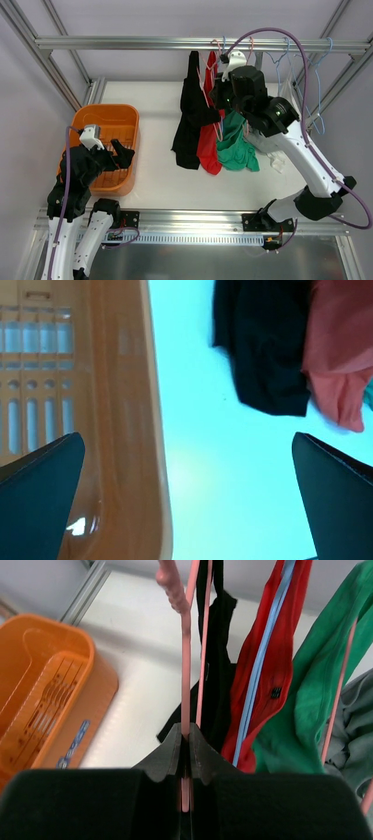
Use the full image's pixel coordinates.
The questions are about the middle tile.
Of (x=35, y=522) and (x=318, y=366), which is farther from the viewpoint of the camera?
(x=318, y=366)

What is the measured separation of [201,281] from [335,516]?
16.03 inches

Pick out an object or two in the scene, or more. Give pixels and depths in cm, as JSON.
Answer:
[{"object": "orange basket", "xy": [154, 448], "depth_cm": 23.0}]

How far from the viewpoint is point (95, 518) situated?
13.84 inches

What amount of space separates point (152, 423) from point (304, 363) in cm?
30.2

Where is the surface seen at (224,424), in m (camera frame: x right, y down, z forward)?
(0.046, 0.005, 0.435)

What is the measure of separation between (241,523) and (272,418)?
0.443 feet

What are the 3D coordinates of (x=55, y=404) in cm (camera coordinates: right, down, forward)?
(-12.8, -1.6, 35.5)

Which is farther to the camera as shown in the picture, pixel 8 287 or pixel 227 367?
pixel 227 367

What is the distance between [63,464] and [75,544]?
240 millimetres

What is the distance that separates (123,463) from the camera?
298mm

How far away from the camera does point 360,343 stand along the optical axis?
0.417 m

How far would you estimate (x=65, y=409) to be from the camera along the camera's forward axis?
357 millimetres

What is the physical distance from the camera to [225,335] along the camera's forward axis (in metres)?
0.446

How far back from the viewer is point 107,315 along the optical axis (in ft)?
1.091

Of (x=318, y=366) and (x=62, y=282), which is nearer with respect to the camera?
(x=62, y=282)

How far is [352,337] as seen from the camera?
1.389 feet

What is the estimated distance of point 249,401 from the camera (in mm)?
450
